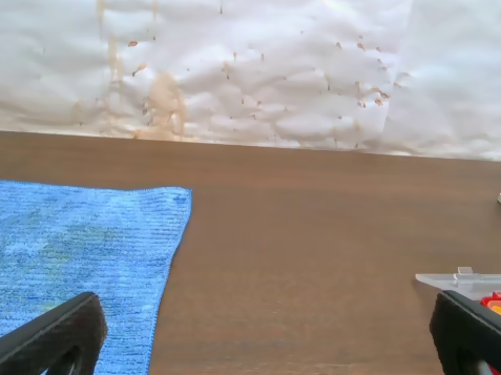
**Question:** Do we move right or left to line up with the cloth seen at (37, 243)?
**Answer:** Left.

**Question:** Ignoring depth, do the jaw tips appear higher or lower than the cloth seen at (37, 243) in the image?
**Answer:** Lower.

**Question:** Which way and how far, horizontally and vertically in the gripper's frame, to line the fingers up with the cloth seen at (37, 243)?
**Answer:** Left 24.3 cm and down 13.3 cm.

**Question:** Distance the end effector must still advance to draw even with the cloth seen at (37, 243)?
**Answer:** ~20.0 cm.

